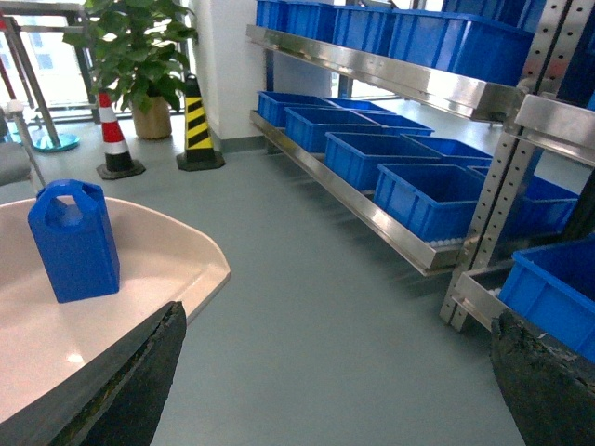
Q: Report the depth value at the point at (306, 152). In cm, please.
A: 207.1 centimeters
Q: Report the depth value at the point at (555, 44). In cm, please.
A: 92.3 centimeters
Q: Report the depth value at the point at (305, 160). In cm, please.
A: 209.0 centimeters
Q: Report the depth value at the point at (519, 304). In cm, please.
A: 104.4 centimeters
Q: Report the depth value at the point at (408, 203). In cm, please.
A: 141.6 centimeters
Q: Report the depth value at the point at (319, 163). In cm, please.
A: 196.4 centimeters
